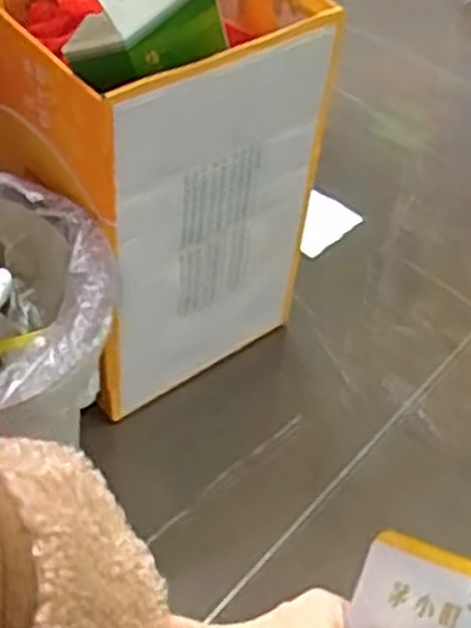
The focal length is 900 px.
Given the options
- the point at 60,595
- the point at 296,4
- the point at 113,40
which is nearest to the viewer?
the point at 60,595

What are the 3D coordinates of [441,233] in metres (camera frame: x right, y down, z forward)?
(0.328, -0.132, 1.457)

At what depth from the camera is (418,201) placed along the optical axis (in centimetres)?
144.5

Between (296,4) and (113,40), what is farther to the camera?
(296,4)

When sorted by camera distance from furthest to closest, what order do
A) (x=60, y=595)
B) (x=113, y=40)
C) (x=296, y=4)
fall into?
(x=296, y=4), (x=113, y=40), (x=60, y=595)

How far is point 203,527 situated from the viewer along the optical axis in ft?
2.796

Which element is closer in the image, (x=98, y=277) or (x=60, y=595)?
(x=60, y=595)

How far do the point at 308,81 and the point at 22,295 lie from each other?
29.4cm

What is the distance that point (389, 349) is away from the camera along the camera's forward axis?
1023mm

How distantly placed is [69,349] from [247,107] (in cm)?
24.2

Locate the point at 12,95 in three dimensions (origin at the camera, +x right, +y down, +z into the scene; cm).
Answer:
(-18.6, -18.3, 72.5)

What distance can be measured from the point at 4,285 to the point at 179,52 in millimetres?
234

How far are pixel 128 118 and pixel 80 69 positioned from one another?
0.170 ft

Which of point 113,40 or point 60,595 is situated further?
point 113,40

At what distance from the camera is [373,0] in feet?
5.761

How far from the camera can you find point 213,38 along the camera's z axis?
0.707 m

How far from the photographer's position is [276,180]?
815mm

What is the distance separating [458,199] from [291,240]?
59.7cm

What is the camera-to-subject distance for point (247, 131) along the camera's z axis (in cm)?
72.9

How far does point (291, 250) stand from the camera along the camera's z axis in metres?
0.927

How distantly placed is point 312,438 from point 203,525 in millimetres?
131

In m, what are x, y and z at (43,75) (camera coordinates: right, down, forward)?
(-0.147, -0.182, 0.663)

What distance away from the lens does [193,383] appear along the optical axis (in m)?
0.977
